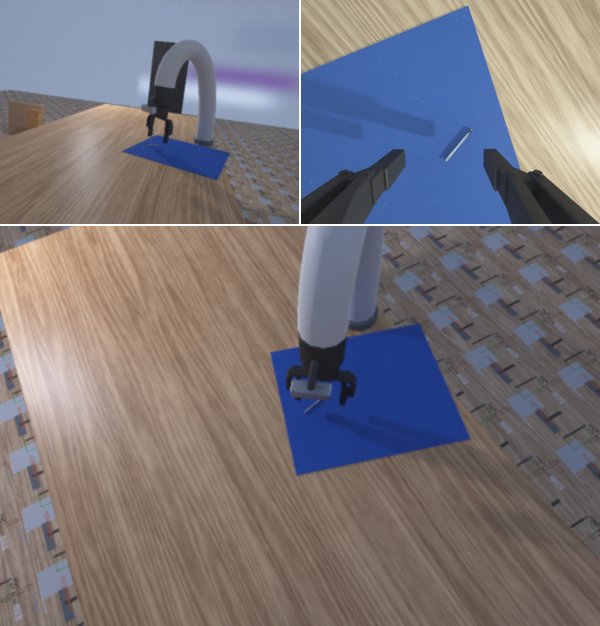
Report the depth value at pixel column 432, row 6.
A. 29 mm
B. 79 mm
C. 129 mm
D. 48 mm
C
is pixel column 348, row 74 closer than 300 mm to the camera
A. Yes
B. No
A
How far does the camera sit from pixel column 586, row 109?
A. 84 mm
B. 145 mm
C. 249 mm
B
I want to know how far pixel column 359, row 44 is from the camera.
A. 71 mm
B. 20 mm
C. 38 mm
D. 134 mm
D
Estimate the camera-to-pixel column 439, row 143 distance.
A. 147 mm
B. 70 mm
A
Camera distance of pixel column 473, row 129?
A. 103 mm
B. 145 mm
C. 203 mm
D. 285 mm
B
